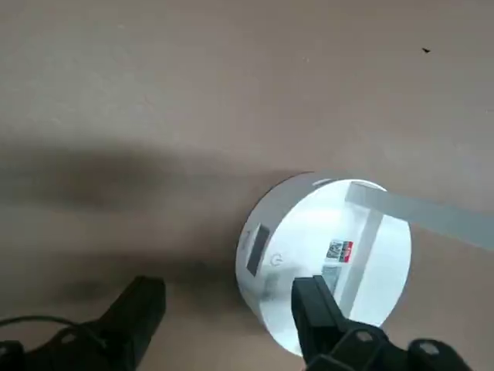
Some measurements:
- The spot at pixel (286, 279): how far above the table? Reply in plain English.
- It's 3.6 cm up.
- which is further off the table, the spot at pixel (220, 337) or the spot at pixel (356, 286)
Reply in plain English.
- It's the spot at pixel (356, 286).
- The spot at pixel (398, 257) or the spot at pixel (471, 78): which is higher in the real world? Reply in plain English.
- The spot at pixel (398, 257) is higher.
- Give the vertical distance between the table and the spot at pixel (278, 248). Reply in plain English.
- Its height is 3.6 cm.
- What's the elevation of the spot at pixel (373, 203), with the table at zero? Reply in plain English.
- Its height is 5.6 cm.
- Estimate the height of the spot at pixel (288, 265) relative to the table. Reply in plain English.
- Its height is 3.6 cm.
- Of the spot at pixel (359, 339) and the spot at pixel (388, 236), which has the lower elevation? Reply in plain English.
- The spot at pixel (388, 236) is lower.
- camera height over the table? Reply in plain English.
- The camera is at 17.5 cm.
